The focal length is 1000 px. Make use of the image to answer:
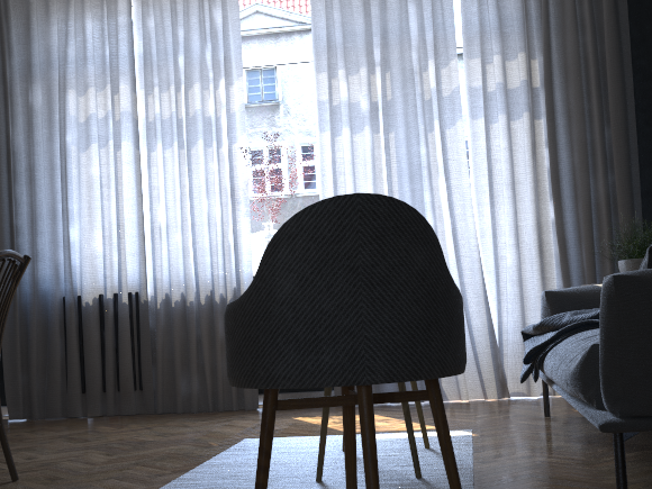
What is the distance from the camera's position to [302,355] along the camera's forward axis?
7.86 ft

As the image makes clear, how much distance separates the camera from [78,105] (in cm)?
615

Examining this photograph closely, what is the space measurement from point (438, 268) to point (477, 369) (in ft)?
10.7

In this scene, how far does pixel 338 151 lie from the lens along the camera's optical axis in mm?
5865

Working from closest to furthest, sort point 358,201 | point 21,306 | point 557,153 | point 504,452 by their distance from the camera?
point 358,201, point 504,452, point 557,153, point 21,306

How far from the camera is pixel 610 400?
2549 millimetres

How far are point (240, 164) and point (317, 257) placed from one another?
3.67 meters

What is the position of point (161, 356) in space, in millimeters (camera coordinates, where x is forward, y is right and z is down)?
(5944, -984, 672)

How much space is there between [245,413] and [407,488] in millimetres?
2878

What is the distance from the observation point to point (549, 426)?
426 centimetres

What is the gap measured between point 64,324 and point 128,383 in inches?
21.9

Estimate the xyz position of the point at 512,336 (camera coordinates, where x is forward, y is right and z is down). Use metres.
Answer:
(5.71, 1.07, 0.53)

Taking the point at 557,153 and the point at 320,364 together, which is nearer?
the point at 320,364

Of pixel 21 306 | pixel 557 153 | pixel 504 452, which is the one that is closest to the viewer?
pixel 504 452

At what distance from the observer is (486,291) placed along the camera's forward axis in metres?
5.71

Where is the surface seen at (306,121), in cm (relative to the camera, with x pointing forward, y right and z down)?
(635, -13, -78)

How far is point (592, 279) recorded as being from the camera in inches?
221

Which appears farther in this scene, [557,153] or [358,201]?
[557,153]

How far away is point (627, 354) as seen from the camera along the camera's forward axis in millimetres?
2492

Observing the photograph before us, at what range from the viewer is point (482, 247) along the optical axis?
5.75m

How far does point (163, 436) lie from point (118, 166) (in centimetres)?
200

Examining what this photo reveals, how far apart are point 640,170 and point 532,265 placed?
0.87 m

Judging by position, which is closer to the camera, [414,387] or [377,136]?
[414,387]
